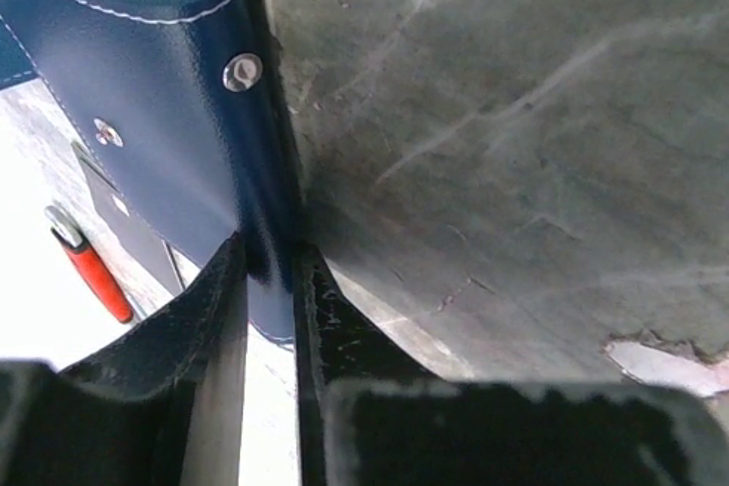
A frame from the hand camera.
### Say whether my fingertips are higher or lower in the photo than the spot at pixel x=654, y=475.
higher

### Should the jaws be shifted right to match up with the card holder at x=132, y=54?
nope

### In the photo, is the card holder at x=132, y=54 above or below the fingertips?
above

